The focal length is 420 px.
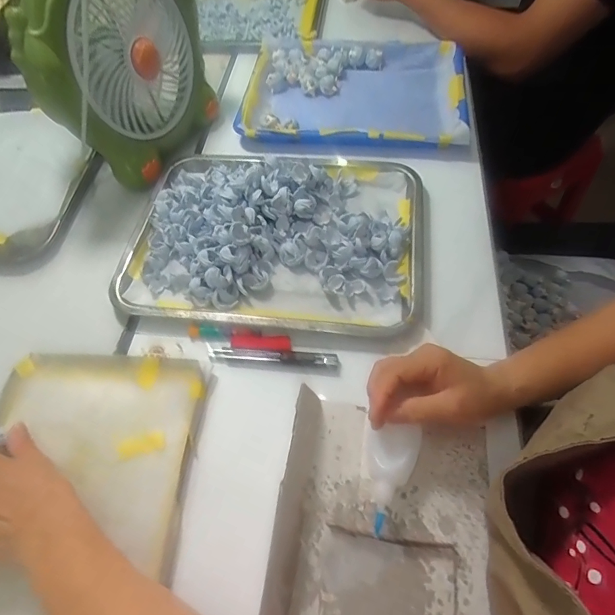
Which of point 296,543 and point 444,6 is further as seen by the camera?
point 444,6

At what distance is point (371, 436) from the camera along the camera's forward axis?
36.0 centimetres

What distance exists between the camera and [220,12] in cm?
79.2

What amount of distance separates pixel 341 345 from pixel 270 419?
0.105m

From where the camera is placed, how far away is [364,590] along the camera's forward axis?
326 mm

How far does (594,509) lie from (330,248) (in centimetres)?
33.7

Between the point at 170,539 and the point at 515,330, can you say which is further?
the point at 515,330

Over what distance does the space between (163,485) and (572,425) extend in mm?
335

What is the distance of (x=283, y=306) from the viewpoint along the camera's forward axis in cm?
46.9

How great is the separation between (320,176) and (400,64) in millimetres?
328

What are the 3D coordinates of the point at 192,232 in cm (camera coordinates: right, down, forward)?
(-14.3, -9.4, 52.1)

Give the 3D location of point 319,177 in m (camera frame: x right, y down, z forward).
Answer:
(0.015, -0.166, 0.532)

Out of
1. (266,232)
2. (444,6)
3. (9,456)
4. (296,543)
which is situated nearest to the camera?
(296,543)

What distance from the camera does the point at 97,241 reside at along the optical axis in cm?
57.5

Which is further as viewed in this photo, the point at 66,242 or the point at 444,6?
the point at 444,6

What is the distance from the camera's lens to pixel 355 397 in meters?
0.425

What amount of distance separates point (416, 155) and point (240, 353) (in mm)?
376

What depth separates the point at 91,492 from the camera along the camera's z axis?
14.70 inches

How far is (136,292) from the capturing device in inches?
19.29

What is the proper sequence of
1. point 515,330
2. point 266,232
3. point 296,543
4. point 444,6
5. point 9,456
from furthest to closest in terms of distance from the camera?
point 515,330 → point 444,6 → point 266,232 → point 9,456 → point 296,543

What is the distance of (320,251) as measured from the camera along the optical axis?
491mm

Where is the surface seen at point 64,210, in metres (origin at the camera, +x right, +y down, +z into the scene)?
(-0.323, -0.129, 0.556)

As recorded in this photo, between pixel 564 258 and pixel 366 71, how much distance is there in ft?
1.919
